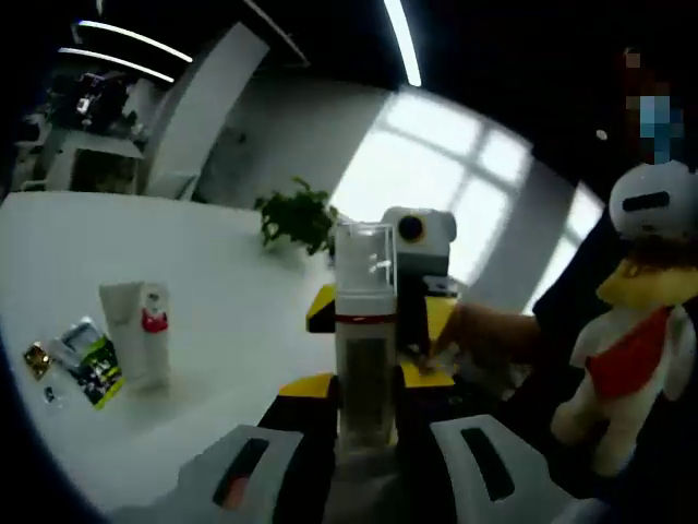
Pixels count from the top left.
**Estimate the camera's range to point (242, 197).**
Looks like 2.86 meters.

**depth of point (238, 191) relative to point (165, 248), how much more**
2.33 meters farther.

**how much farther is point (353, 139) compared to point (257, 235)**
By about 1.29 meters.

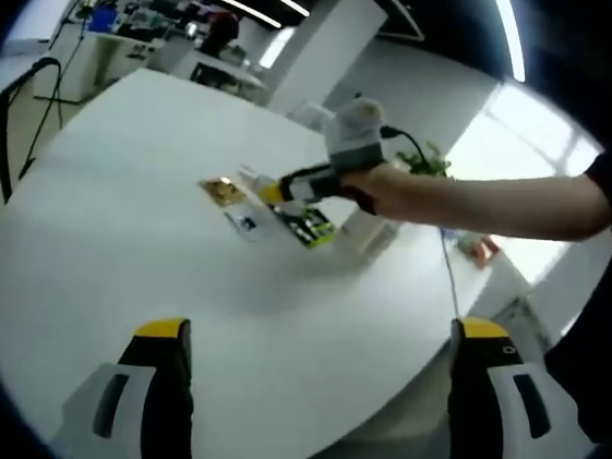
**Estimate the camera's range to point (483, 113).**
Looks like 1.86 meters.

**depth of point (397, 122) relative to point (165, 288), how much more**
2.51 meters farther.

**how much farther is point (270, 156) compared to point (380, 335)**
By about 0.29 meters.

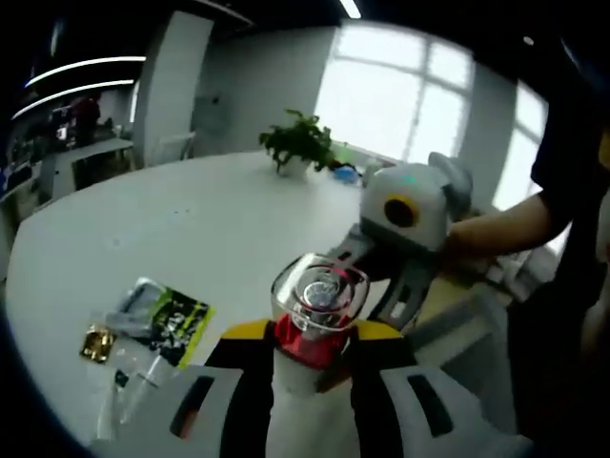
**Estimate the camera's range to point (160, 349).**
Looks like 0.18 meters.

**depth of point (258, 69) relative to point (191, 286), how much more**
1.93 meters farther.

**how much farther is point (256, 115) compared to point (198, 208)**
By about 1.99 meters.

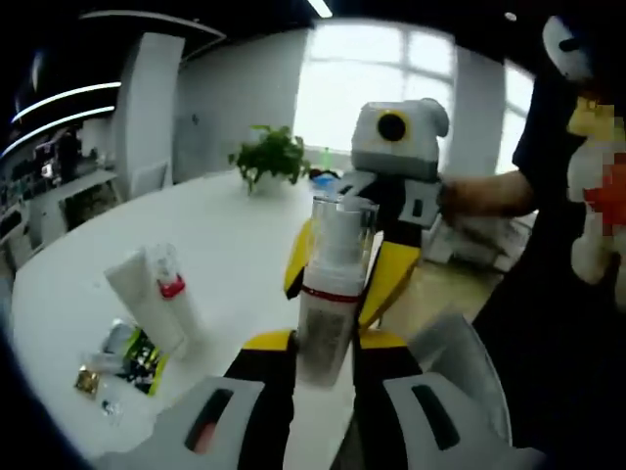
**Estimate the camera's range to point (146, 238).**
Looks like 0.50 meters.

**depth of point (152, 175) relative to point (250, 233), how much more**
0.29 meters farther.

